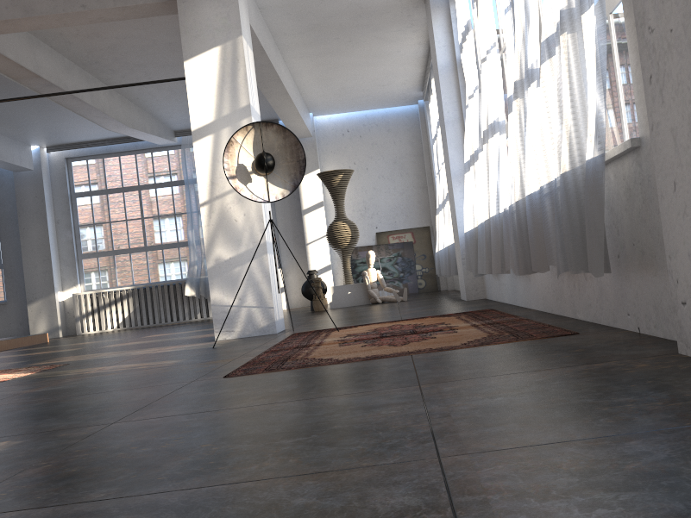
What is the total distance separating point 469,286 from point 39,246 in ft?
34.4

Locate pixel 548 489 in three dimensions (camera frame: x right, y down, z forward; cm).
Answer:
(35, 40, 130)

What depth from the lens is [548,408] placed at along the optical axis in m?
2.01

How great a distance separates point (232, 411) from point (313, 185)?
13391mm

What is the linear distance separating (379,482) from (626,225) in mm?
2409

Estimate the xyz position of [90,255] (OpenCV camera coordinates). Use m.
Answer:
(-5.35, -0.07, 16.51)

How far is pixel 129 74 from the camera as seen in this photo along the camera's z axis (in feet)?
39.2

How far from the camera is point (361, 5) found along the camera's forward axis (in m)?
9.95

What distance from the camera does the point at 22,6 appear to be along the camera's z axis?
7709 mm

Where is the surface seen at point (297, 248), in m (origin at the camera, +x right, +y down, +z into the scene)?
(-1.01, -0.22, 16.30)

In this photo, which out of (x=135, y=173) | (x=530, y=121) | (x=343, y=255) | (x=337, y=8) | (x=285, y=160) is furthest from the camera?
(x=135, y=173)

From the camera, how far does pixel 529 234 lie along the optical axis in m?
4.74

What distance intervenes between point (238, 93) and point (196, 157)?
732 millimetres

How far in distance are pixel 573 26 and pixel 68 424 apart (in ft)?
9.25

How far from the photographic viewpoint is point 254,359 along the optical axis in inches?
183

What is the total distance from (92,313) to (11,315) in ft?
6.07

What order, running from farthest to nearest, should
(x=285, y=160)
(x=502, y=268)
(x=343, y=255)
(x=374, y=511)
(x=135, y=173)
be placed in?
(x=135, y=173) > (x=343, y=255) > (x=285, y=160) > (x=502, y=268) > (x=374, y=511)

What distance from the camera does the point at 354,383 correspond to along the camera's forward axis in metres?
3.03

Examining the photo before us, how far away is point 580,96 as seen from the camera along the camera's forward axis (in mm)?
3575

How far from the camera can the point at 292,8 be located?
9811 mm

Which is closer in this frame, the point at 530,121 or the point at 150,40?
the point at 530,121

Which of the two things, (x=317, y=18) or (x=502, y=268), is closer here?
(x=502, y=268)
